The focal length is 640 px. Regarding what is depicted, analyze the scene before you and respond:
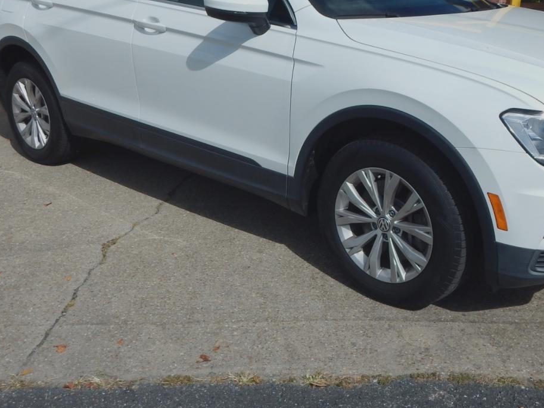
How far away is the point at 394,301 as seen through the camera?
3.13 meters

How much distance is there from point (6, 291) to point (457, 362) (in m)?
2.29

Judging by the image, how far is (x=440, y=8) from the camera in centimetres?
348

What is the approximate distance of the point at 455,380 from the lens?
8.70ft

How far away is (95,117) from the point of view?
438cm

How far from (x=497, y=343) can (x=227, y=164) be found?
1.71 m

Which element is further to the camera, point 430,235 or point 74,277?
point 74,277

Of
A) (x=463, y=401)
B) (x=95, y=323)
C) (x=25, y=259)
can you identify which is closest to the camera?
(x=463, y=401)

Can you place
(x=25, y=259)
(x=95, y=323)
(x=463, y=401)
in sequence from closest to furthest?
1. (x=463, y=401)
2. (x=95, y=323)
3. (x=25, y=259)

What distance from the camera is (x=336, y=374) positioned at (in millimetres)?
2720

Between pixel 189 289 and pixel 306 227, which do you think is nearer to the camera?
pixel 189 289

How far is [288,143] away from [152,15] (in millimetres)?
1232

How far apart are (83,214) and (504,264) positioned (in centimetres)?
281

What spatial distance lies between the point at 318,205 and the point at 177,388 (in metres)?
1.15

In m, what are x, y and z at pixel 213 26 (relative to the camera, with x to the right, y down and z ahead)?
(-0.32, -0.97, 3.46)

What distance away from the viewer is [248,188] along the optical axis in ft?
11.9

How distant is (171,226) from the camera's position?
13.7 feet

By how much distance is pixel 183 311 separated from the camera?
10.5ft

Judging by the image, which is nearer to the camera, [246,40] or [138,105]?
[246,40]

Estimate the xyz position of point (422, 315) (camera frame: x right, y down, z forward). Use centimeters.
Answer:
(73, 54, 311)

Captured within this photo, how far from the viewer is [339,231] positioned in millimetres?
3229

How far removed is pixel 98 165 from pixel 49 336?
2.42 metres

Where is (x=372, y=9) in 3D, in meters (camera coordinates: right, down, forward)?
(0.53, -1.02, 3.27)
